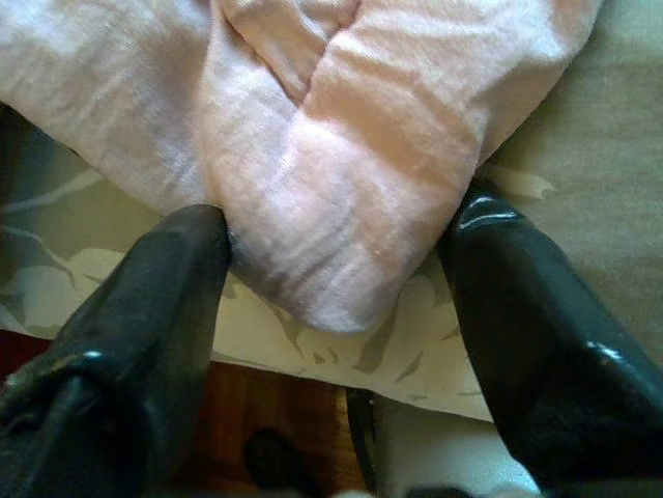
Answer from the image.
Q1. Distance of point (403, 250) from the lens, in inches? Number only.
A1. 3.2

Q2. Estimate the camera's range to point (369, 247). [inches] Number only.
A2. 3.2

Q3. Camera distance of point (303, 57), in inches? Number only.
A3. 3.2

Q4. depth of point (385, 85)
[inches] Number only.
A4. 3.0

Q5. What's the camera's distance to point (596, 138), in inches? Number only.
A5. 3.3

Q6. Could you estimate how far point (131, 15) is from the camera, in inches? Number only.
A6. 3.1

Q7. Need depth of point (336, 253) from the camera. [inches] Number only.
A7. 3.3

